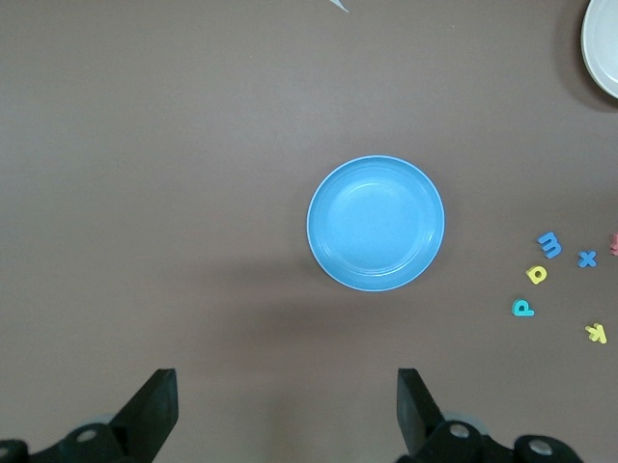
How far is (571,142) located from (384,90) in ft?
0.928

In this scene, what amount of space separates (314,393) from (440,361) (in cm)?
20.9

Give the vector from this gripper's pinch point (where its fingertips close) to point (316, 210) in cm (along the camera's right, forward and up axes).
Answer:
(1.6, 37.3, 9.8)

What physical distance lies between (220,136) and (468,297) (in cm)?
44.6

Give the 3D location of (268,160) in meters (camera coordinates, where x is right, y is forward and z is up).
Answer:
(-0.063, 0.545, 0.110)

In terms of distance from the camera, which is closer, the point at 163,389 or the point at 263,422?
the point at 163,389

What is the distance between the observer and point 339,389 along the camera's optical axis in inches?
23.67

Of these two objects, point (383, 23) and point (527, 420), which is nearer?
point (383, 23)

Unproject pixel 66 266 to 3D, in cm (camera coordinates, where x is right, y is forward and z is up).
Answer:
(-37.8, 57.1, -4.8)

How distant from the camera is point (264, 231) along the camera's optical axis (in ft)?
1.844

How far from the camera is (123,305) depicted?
58.1cm

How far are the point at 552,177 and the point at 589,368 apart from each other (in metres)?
0.316

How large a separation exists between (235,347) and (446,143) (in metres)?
0.447

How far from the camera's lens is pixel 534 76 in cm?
52.5

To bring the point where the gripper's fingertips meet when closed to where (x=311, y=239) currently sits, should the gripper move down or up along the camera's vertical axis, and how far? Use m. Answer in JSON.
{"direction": "up", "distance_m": 0.057}

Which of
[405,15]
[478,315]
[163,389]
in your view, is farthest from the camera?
[478,315]

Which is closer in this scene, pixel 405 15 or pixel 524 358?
pixel 405 15

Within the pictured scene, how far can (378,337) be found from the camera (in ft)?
1.927

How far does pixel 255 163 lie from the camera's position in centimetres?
54.6

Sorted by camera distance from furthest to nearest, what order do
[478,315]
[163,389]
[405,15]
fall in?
1. [478,315]
2. [405,15]
3. [163,389]

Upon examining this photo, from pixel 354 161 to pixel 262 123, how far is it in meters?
0.144

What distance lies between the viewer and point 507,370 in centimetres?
59.6

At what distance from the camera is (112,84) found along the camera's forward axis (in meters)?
0.528

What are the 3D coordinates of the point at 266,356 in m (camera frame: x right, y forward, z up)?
(-0.071, 0.593, -0.192)

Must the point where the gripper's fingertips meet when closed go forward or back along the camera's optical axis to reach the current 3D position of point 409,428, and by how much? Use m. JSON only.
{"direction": "back", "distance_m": 0.033}

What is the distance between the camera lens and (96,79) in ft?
1.731

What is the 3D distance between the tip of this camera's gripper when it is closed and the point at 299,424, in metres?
0.512
